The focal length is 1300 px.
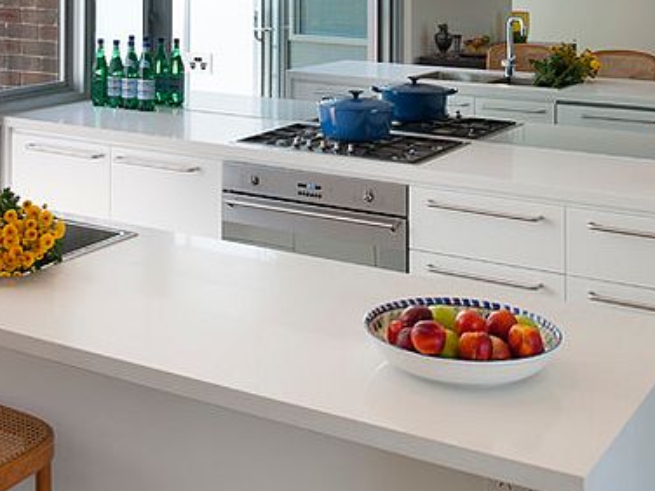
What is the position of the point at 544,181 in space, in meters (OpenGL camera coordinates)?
(0.61, 0.19, -3.87)

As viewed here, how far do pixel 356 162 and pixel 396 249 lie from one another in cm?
30

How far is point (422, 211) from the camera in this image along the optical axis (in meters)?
4.02

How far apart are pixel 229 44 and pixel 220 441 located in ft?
9.63

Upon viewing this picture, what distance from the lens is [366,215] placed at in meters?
4.12

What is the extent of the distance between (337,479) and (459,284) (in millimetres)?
723

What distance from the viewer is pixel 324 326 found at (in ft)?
7.87

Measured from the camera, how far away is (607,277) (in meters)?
3.79

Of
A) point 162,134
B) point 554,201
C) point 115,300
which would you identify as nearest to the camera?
point 115,300

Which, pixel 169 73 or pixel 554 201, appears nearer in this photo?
pixel 554 201

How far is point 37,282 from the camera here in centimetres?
260

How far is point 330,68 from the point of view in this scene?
4809 millimetres

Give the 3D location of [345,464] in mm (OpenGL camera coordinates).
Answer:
(27, -367, -2263)

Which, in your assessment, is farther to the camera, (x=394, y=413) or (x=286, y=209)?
(x=286, y=209)

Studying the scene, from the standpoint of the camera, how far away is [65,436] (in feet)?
8.43

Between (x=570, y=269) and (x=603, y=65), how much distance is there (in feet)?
2.66

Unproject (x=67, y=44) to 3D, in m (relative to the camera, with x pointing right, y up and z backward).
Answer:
(-1.06, 0.82, -5.21)

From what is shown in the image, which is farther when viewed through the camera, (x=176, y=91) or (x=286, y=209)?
(x=176, y=91)

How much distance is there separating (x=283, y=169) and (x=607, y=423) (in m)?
2.39

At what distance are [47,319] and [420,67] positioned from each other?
2534 millimetres

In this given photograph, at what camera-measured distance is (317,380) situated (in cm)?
210

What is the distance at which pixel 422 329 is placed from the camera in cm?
212

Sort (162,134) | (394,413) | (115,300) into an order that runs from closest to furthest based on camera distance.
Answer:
1. (394,413)
2. (115,300)
3. (162,134)
